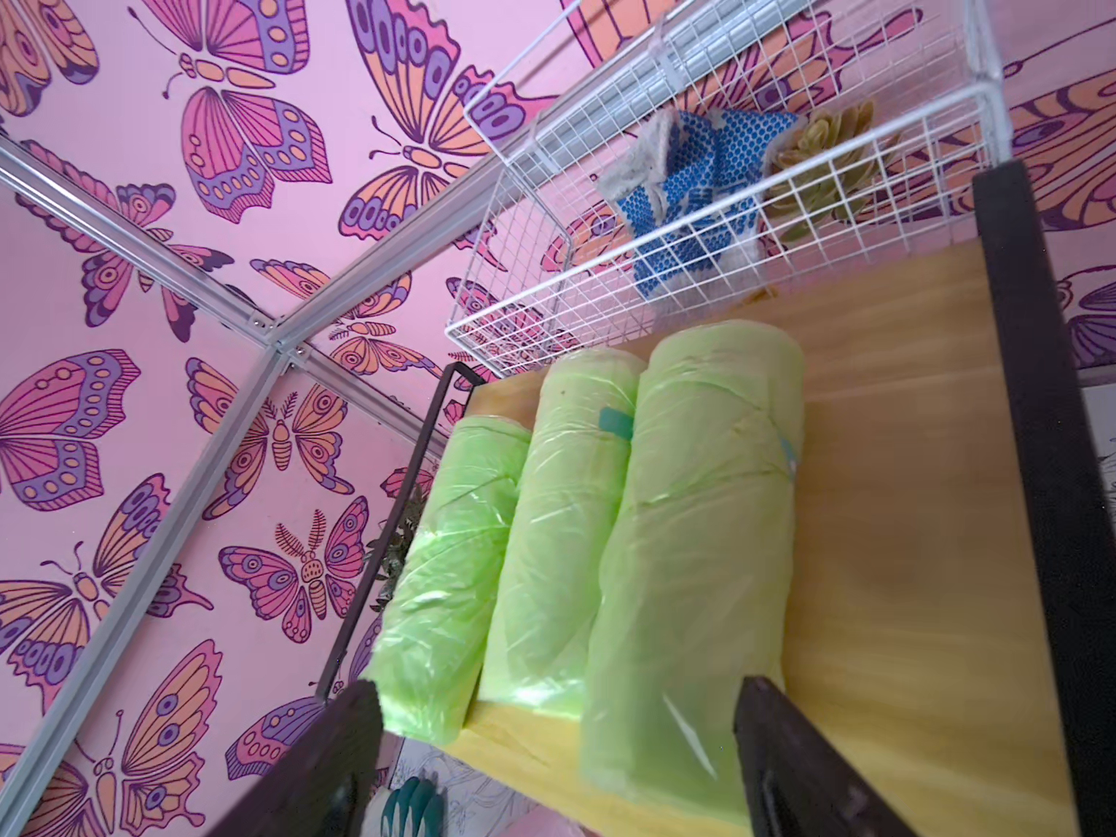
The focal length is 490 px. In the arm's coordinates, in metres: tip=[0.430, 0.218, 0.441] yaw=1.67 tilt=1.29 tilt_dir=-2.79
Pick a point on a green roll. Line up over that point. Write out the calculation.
Green roll: pixel (579, 450)
Going straight down, the gripper lands at: (634, 737)
Offset right in the picture ≈ -0.019 m
Offset up in the picture ≈ 0.092 m
Picture right, in the arm's axes = (cos(yaw), sin(yaw)) = (cos(1.67), sin(1.67)) = (-0.099, 0.995)
Picture up, in the arm's axes = (-sin(yaw), cos(yaw)) = (-0.995, -0.099)
Move = offset right * picture right + offset up * picture up = -0.019 * (-0.099, 0.995) + 0.092 * (-0.995, -0.099) = (-0.090, -0.028) m
Target = tip + move = (0.430, 0.218) + (-0.090, -0.028) = (0.340, 0.190) m
Length of the move = sqrt((-0.090)^2 + (-0.028)^2) = 0.094 m
Lined up to begin with (within 0.02 m)? 0.094 >= 0.02, so no
